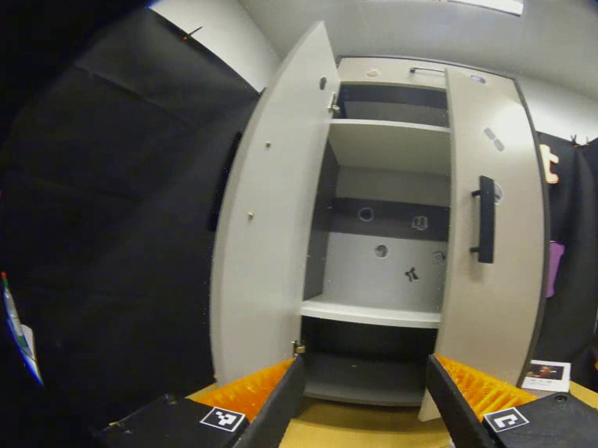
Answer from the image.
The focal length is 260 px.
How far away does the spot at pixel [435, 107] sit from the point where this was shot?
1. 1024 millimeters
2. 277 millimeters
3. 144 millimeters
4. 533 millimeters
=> 4.
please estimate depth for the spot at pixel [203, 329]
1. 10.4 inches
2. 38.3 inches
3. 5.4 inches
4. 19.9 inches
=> 2.
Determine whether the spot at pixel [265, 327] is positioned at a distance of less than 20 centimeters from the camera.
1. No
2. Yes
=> 1.
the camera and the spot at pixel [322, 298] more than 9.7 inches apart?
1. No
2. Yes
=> 2.
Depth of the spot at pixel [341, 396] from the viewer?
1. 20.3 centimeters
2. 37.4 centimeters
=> 2.
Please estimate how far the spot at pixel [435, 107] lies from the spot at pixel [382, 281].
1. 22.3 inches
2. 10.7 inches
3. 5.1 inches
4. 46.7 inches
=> 1.
